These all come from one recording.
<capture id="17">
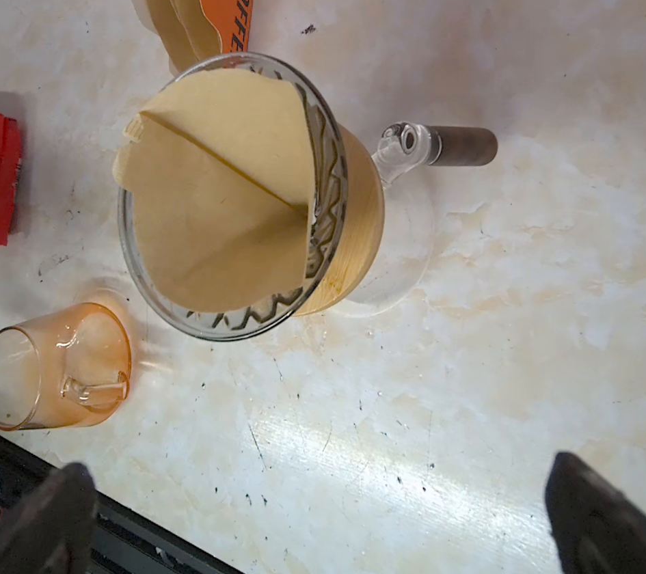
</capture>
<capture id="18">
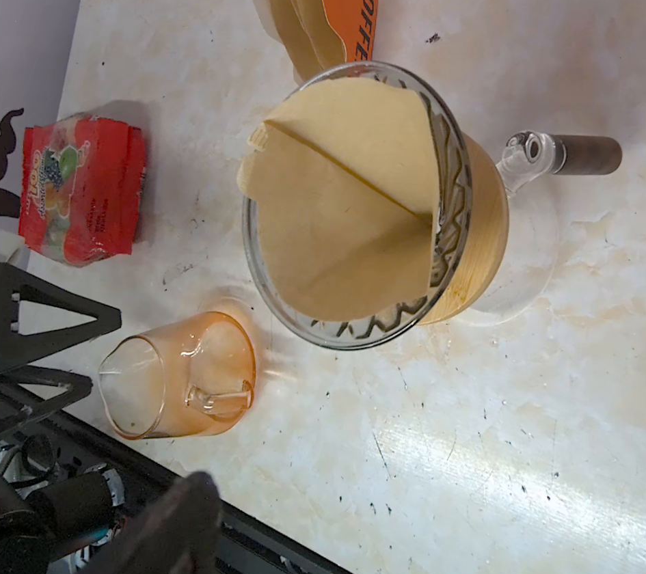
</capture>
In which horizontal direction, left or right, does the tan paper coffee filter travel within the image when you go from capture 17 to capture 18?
Right

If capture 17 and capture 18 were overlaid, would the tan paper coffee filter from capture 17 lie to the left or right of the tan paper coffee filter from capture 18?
Left

